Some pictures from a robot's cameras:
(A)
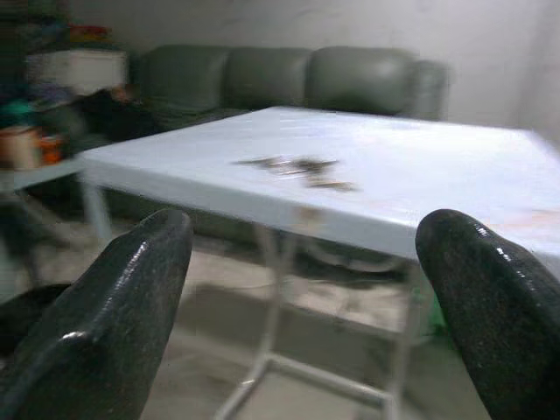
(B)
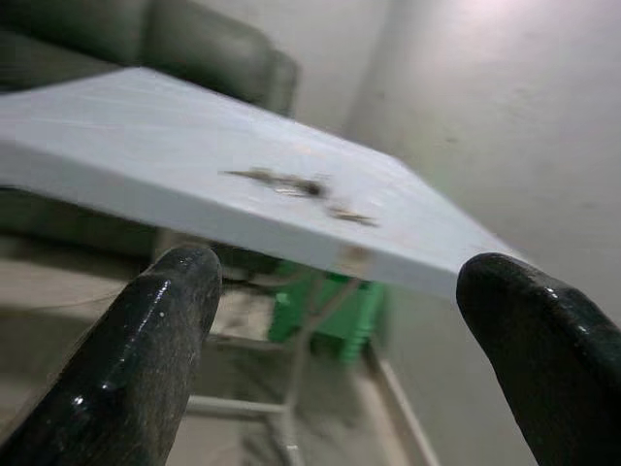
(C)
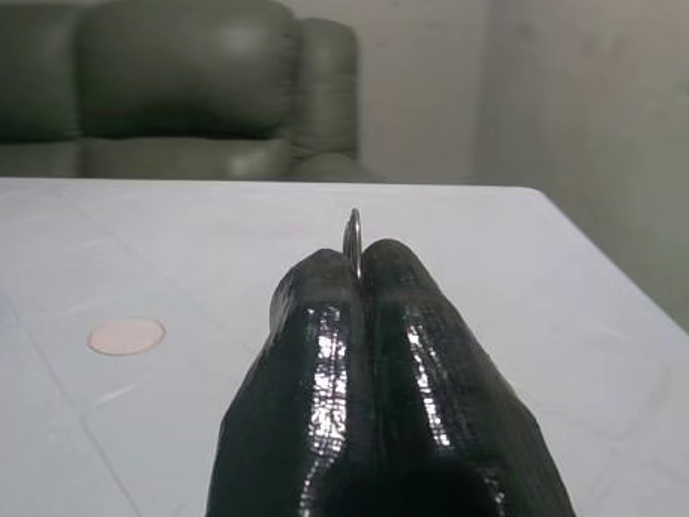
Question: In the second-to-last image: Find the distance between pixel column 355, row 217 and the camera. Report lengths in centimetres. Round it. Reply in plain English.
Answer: Pixel column 355, row 217 appears at a camera distance of 51cm.

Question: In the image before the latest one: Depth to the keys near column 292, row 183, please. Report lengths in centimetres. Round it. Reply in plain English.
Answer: The keys near column 292, row 183 appear at a camera distance of 53cm.

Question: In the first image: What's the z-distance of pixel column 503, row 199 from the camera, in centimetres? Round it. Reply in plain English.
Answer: The depth at pixel column 503, row 199 is 46cm.

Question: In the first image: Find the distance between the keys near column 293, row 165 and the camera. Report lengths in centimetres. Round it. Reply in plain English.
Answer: The keys near column 293, row 165 appear at a camera distance of 55cm.

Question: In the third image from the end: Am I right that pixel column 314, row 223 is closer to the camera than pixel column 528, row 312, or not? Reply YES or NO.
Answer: NO

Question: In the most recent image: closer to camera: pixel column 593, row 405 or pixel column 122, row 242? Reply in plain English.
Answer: Looking at pixel column 593, row 405 and pixel column 122, row 242, what sits nearer the lens is pixel column 593, row 405.

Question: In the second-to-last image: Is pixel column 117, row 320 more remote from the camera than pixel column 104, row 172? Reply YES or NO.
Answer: NO

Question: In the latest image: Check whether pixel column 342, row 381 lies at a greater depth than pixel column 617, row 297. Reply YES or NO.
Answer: NO

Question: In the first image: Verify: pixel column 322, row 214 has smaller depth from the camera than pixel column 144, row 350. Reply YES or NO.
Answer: NO

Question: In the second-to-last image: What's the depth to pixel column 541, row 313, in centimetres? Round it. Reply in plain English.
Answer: In camera coordinates, pixel column 541, row 313 has a depth of 7cm.

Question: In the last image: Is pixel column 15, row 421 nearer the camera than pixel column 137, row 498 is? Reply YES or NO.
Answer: NO

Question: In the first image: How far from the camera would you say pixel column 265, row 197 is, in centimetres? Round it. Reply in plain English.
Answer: The camera sees pixel column 265, row 197 at a depth of 43cm.

